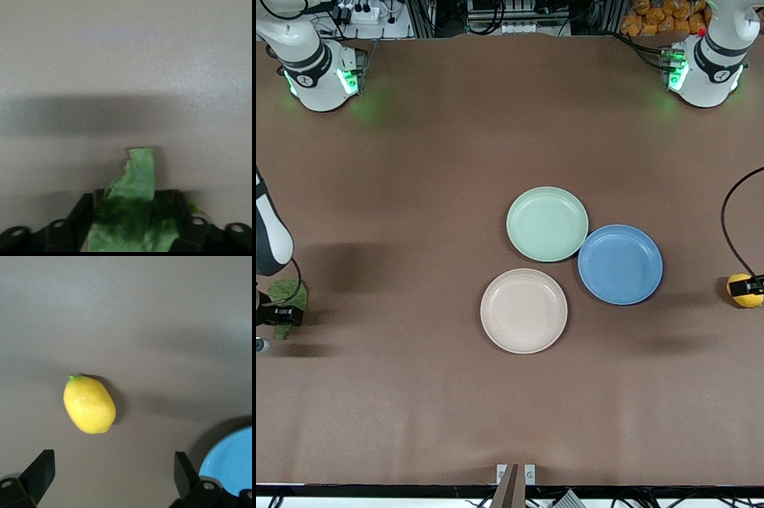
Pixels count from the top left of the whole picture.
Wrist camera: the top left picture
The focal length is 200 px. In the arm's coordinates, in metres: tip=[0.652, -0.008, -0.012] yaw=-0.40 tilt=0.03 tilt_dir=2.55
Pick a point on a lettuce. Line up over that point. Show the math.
Lettuce: pixel (130, 216)
Where the gripper would land: (133, 200)
Offset right in the image ~ 0.000 m
Offset up in the image ~ 0.007 m (as if seen from straight overhead; perspective puts the point's pixel below the landing spot)
Image right, in the arm's axes = (cos(yaw), sin(yaw)) = (cos(-0.40), sin(-0.40)) = (0.921, -0.389)
Image up, in the arm's axes = (-sin(yaw), cos(yaw)) = (0.389, 0.921)
Move = offset right * image right + offset up * image up = 0.000 * (0.921, -0.389) + 0.007 * (0.389, 0.921) = (0.003, 0.006) m
New position = tip + move = (0.652, -0.008) + (0.003, 0.006) = (0.655, -0.002) m
Length of the move = sqrt(0.003**2 + 0.006**2) = 0.007 m
Lined up before the move (within 0.02 m)? 0.007 < 0.02, so yes
